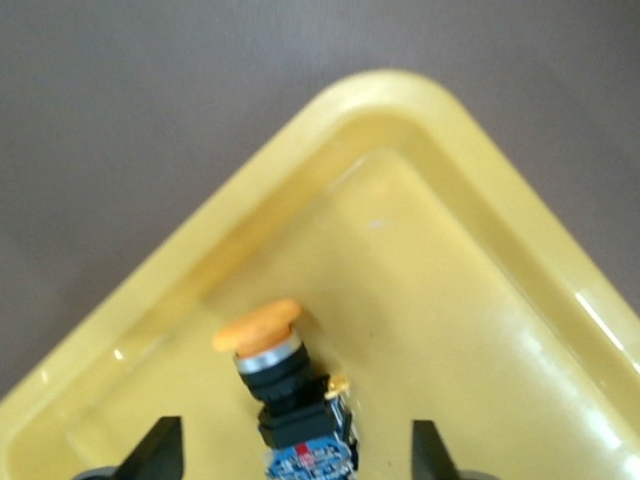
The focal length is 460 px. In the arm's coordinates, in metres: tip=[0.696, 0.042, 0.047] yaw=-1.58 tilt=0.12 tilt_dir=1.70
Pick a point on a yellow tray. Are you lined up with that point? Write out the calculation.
Yellow tray: at (446, 291)
Spot straight below the gripper: (310, 406)
Error right in the image ≈ 0.057 m
Error up in the image ≈ 0.045 m
Image right, in the arm's axes = (cos(yaw), sin(yaw)) = (cos(-1.58), sin(-1.58)) = (-0.009, -1.000)
Image up, in the arm's axes = (-sin(yaw), cos(yaw)) = (1.000, -0.009)
Move = error right × image right + error up × image up = 0.057 × (-0.009, -1.000) + 0.045 × (1.000, -0.009) = (0.044, -0.057) m
Goal = tip + move = (0.696, 0.042) + (0.044, -0.057) = (0.740, -0.015) m
Length of the move = √(0.044² + (-0.057)²) = 0.072 m
Lined up (within 0.02 m)? 0.072 ≥ 0.02, so no
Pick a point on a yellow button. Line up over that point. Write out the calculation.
Yellow button: at (258, 331)
Spot straight below the gripper: (310, 406)
Error right in the image ≈ -0.021 m
Error up in the image ≈ 0.031 m
Image right, in the arm's axes = (cos(yaw), sin(yaw)) = (cos(-1.58), sin(-1.58)) = (-0.009, -1.000)
Image up, in the arm's axes = (-sin(yaw), cos(yaw)) = (1.000, -0.009)
Move = error right × image right + error up × image up = -0.021 × (-0.009, -1.000) + 0.031 × (1.000, -0.009) = (0.031, 0.021) m
Goal = tip + move = (0.696, 0.042) + (0.031, 0.021) = (0.727, 0.063) m
Length of the move = √(0.031² + 0.021²) = 0.037 m
Lined up to begin with (within 0.02 m)? 0.037 ≥ 0.02, so no
